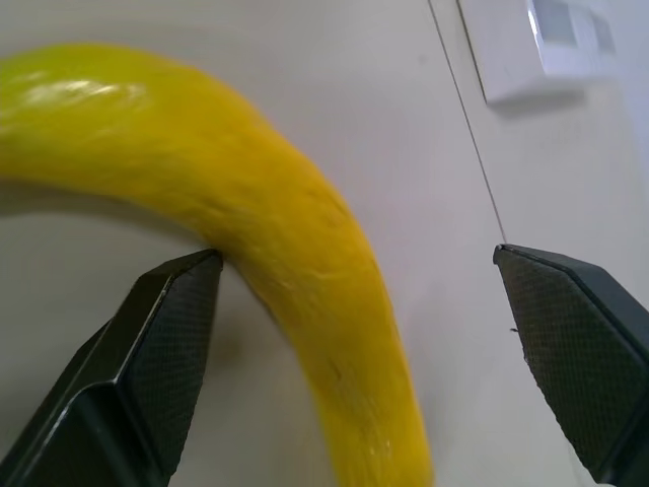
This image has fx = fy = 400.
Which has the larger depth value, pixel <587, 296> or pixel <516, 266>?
Pixel <516, 266>.

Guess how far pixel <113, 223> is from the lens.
8.1 centimetres.

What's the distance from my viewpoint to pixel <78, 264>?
7.8 centimetres.

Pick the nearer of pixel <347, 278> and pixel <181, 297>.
Pixel <181, 297>.

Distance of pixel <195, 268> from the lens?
7.5 centimetres.

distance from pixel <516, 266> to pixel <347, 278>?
3.8 centimetres.

